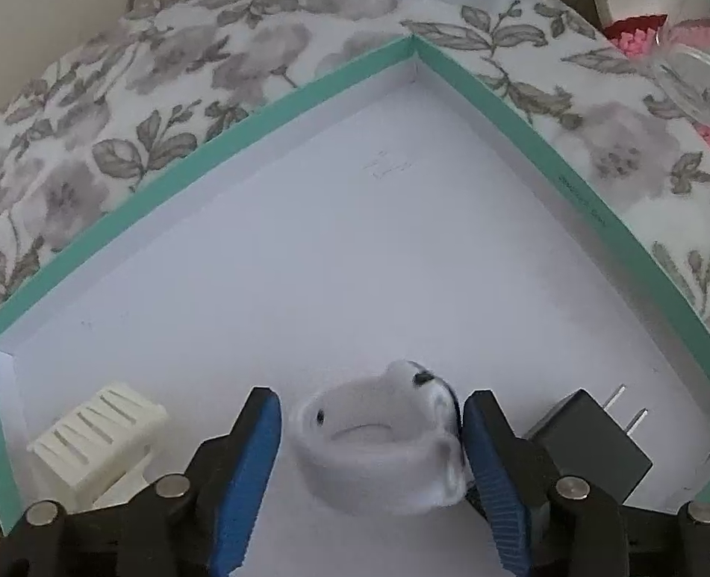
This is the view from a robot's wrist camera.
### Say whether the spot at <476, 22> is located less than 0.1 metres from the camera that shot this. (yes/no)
No

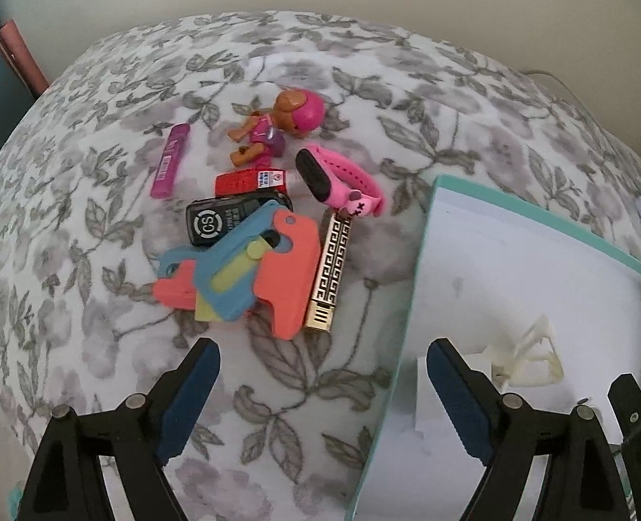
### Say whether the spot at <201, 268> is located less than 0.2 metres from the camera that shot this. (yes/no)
Yes

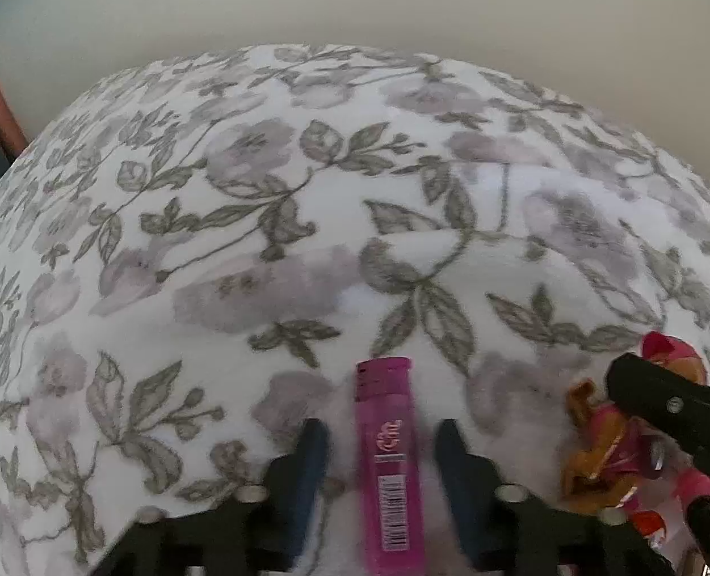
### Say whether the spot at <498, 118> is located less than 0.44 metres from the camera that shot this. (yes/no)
Yes

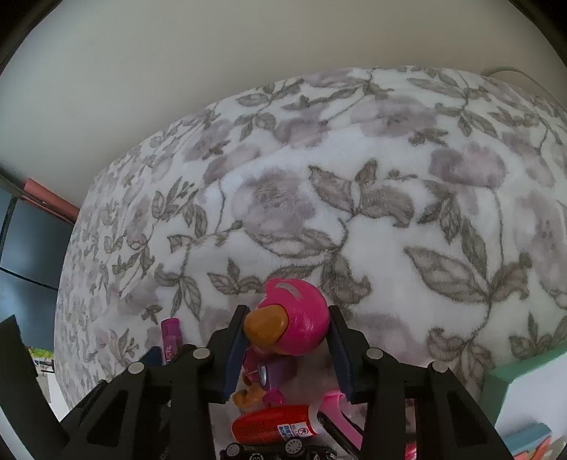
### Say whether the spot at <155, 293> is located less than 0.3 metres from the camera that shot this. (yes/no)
Yes

